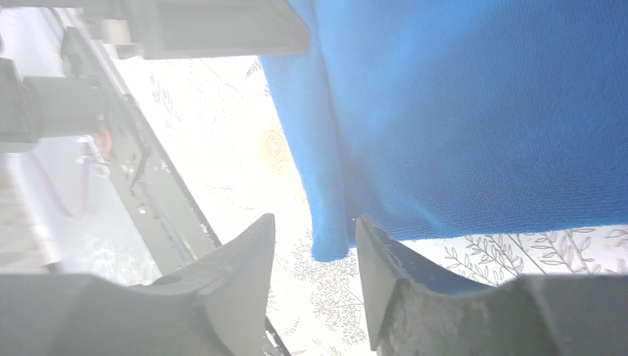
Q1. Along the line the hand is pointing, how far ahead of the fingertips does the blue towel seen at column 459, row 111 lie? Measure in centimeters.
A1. 2.9 centimeters

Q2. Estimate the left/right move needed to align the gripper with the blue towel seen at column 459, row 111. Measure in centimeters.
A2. right by 6.2 centimeters

